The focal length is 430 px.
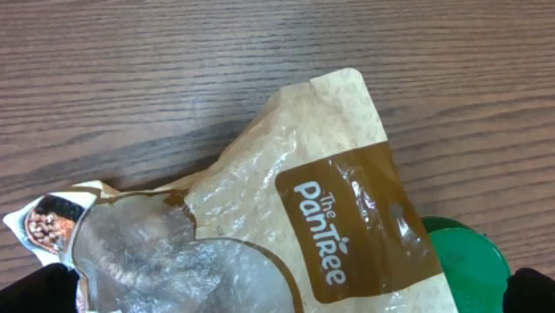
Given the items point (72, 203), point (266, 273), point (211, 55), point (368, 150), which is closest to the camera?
point (368, 150)

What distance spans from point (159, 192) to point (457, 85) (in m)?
0.204

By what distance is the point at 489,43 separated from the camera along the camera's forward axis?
284mm

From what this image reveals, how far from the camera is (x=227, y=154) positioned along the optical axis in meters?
0.216

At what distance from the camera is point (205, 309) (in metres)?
0.234

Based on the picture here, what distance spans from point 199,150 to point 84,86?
0.081 m

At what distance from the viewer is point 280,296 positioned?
0.227 metres

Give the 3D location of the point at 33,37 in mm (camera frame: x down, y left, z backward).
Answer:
(-73, 149, -266)

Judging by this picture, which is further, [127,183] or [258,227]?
[127,183]

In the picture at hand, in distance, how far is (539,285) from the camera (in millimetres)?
82

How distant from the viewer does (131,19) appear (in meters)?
0.269

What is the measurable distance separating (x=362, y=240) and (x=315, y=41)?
136 mm

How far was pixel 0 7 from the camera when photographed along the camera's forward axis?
0.865 ft

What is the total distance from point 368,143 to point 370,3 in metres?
0.118

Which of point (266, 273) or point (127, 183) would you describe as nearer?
point (266, 273)

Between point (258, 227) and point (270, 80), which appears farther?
point (270, 80)

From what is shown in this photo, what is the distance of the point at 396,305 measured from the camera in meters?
0.202

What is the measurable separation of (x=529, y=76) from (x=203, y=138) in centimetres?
22.8

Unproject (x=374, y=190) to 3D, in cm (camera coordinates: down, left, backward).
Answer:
(1.6, -4.7, -20.5)

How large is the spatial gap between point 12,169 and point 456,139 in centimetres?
28.5

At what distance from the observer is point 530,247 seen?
29.7 centimetres

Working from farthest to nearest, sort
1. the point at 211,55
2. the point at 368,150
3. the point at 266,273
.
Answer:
the point at 211,55 > the point at 266,273 > the point at 368,150

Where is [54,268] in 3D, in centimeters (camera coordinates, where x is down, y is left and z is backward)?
(2.3, 4.6, -9.3)
